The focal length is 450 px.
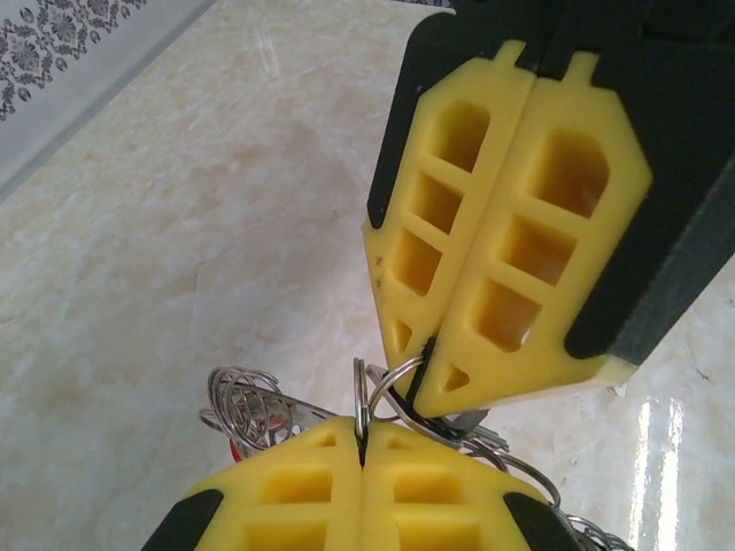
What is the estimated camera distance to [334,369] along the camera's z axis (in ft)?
1.12

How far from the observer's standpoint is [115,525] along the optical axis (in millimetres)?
295

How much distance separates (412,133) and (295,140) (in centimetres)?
42.8

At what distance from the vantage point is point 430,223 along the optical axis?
0.09 metres

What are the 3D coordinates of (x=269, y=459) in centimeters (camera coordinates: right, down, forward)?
(-1.5, 2.9, 7.3)

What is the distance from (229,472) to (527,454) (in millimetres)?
277

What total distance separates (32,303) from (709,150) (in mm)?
480

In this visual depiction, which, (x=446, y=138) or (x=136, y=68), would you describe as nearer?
(x=446, y=138)

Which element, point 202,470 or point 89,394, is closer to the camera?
point 202,470

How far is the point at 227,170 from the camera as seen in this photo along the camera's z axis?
1.532ft

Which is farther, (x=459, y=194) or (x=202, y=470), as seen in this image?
(x=202, y=470)

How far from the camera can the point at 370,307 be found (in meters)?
0.37

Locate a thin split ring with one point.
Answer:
(362, 390)

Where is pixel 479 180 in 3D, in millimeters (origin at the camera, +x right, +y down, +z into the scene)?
(19, -15, 71)

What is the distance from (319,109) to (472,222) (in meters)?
0.48

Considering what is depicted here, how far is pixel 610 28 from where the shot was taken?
55 millimetres

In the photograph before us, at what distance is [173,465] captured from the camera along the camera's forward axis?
1.026ft

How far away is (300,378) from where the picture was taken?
339 millimetres
